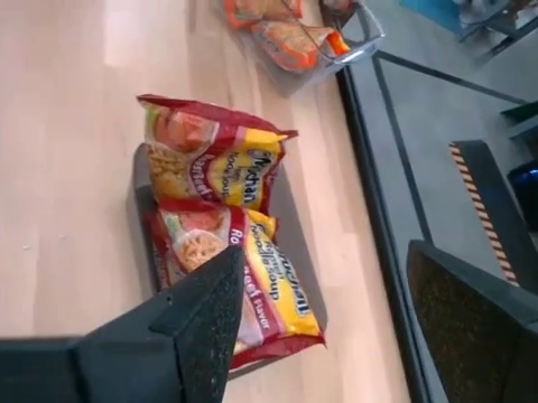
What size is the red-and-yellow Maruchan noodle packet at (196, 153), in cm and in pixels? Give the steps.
Actual size ≈ 10.4 cm
Edges: (147, 146), (278, 165)
Size in pixels = √((278 - 147)² + (165 - 146)²) = 132 px
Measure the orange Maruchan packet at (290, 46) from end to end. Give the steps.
Actual size ≈ 12.2 cm
Edges: (256, 44), (346, 51)
Size in pixels = √((346 - 256)² + (51 - 44)²) = 90 px
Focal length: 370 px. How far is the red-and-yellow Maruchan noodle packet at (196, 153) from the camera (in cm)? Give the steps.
Depth = focal length · actual size / size in pixels = 370 · 10.4 / 132 = 29.2 cm
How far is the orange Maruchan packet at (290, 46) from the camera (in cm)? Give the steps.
Depth = focal length · actual size / size in pixels = 370 · 12.2 / 90 = 50.2 cm
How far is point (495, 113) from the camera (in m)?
2.873
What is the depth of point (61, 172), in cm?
32.7
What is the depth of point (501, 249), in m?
2.226
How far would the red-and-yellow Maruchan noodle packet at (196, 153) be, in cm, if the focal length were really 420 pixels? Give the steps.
Depth = focal length · actual size / size in pixels = 420 · 10.4 / 132 = 33.1 cm
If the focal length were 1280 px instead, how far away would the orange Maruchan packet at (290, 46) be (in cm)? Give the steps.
Depth = focal length · actual size / size in pixels = 1280 · 12.2 / 90 = 173.5 cm
